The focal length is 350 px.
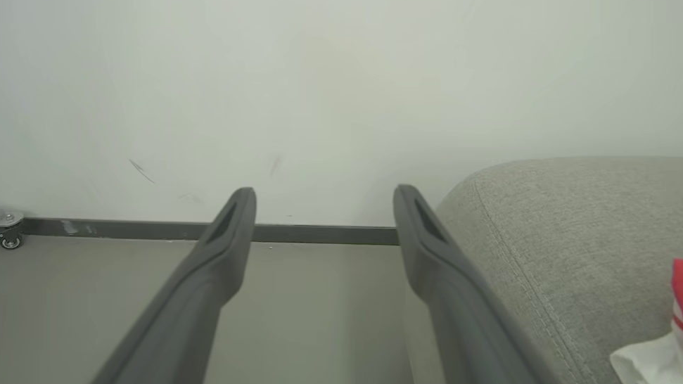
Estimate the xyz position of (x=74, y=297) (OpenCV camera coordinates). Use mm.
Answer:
(-492, 196, 594)

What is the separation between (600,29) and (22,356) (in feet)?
3.310

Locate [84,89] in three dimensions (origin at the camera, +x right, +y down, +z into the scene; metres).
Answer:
(-0.436, -0.174, 0.542)

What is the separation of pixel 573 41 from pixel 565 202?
0.370 metres

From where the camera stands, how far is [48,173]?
2.072 feet

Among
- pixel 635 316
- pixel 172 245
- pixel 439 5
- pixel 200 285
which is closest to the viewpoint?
pixel 200 285

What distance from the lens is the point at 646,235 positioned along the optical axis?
0.810 ft

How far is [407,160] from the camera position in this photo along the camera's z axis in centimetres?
64.4

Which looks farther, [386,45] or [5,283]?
[5,283]

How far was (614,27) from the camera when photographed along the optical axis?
517 millimetres

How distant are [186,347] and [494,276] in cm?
25.4

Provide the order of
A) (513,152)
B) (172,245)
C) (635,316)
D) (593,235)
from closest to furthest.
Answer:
(635,316)
(593,235)
(513,152)
(172,245)

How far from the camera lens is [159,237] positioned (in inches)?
28.57

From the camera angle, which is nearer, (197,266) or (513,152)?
(197,266)

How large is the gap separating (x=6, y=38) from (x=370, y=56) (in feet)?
1.917

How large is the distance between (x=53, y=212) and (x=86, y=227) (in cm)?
7.5

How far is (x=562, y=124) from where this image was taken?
0.609 m

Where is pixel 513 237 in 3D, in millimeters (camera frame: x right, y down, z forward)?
(129, 34, 278)

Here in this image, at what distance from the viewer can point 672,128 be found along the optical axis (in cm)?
61.2

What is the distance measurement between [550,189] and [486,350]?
28.1 cm

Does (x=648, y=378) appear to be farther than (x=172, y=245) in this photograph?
No

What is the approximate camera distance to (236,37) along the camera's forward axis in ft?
1.670

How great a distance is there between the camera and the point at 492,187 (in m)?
0.332
